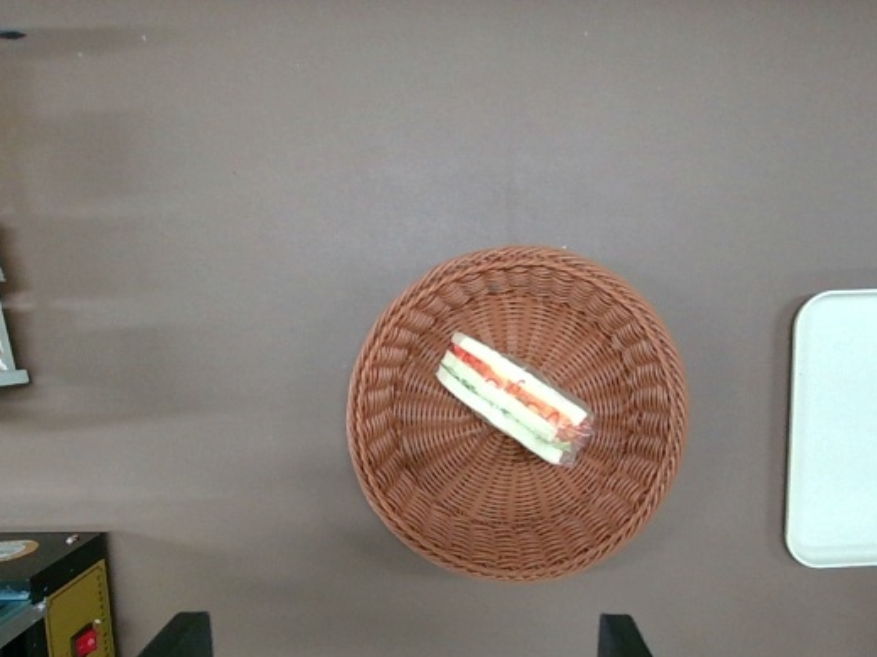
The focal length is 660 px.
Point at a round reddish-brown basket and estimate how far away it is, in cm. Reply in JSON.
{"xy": [457, 488], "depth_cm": 61.9}
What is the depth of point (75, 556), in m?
0.579
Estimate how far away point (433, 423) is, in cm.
60.9
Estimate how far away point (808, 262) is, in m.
0.599
